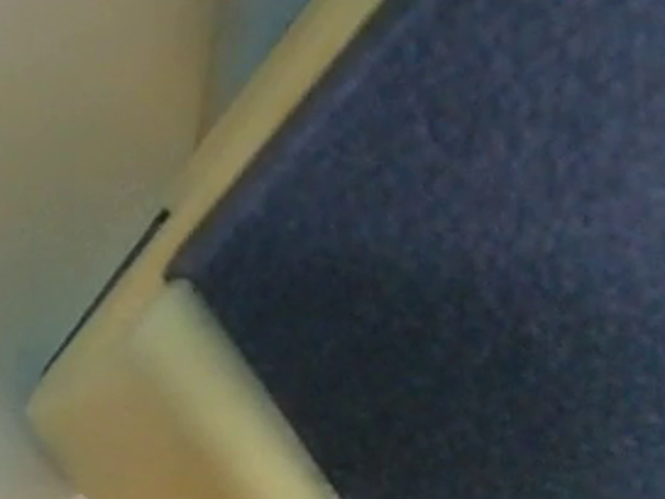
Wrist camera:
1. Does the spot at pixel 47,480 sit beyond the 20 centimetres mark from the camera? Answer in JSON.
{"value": false}
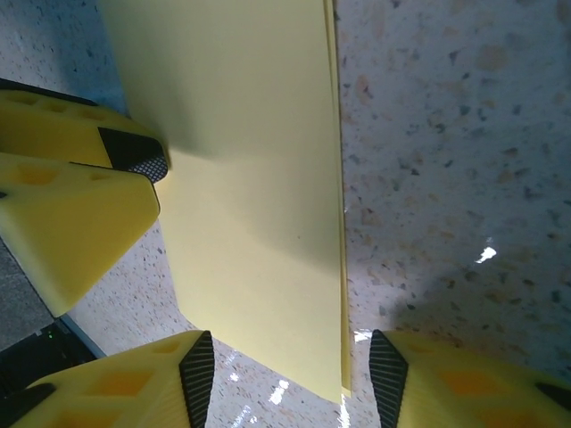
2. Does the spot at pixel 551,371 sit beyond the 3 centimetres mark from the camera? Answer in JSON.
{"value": true}
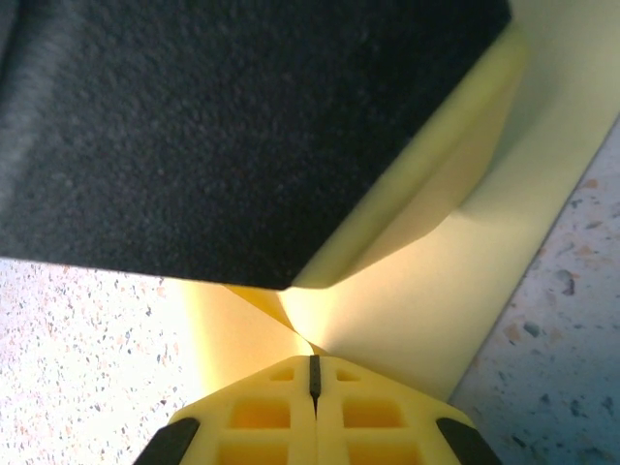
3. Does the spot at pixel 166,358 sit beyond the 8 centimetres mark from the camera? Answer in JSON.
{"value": true}
